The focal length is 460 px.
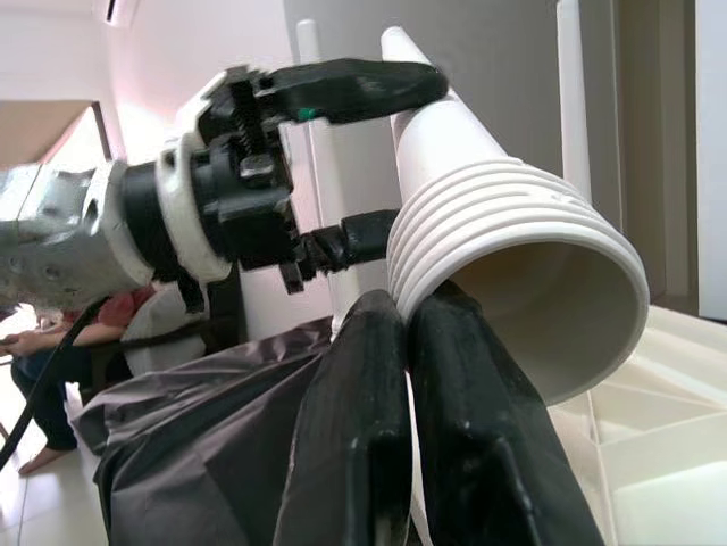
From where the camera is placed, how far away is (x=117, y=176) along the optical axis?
0.18 meters

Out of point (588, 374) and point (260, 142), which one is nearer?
point (588, 374)

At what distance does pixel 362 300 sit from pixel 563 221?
0.04 metres

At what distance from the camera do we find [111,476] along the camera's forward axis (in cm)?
40.0

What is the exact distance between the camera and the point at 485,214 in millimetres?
82

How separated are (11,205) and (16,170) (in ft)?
0.07

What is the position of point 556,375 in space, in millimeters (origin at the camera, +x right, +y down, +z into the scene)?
(43, 24, 102)

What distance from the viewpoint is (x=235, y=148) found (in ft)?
0.58

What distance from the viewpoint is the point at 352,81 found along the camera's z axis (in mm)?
168

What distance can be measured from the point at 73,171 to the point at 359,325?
0.556 feet

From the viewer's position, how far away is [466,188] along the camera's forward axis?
0.09 metres

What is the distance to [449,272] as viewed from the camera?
78 mm

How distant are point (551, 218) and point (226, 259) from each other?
136mm

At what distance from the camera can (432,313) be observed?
0.07 meters

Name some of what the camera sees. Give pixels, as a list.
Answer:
- person (44, 340)
- white table leg (512, 273)

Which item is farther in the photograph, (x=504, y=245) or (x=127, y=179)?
(x=127, y=179)

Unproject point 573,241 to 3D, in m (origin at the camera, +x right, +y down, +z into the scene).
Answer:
(0.035, -0.005, 0.077)

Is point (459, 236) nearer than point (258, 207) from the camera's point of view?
Yes
